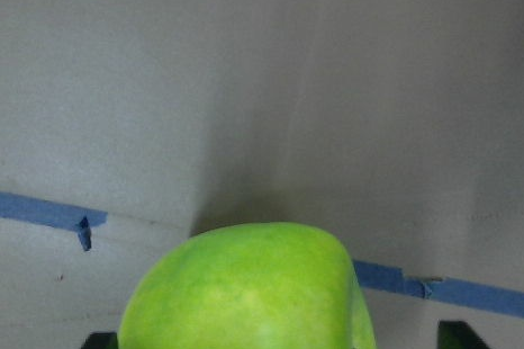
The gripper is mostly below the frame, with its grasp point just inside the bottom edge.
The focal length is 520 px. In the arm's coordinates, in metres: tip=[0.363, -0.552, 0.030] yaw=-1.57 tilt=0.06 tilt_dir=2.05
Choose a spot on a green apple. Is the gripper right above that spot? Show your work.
Green apple: pixel (247, 322)
Spot straight below the gripper: (274, 336)
Gap right in the image ≈ -0.007 m
Gap up in the image ≈ 0.013 m
Image right, in the arm's axes = (cos(yaw), sin(yaw)) = (cos(-1.57), sin(-1.57)) = (0.001, -1.000)
Image up, in the arm's axes = (-sin(yaw), cos(yaw)) = (1.000, 0.001)
Move = gap right × image right + gap up × image up = -0.007 × (0.001, -1.000) + 0.013 × (1.000, 0.001) = (0.013, 0.007) m
New position = tip + move = (0.363, -0.552) + (0.013, 0.007) = (0.376, -0.545) m
Distance to move = √(0.013² + 0.007²) = 0.015 m
Lined up (within 0.02 m)? 0.015 < 0.02, so yes
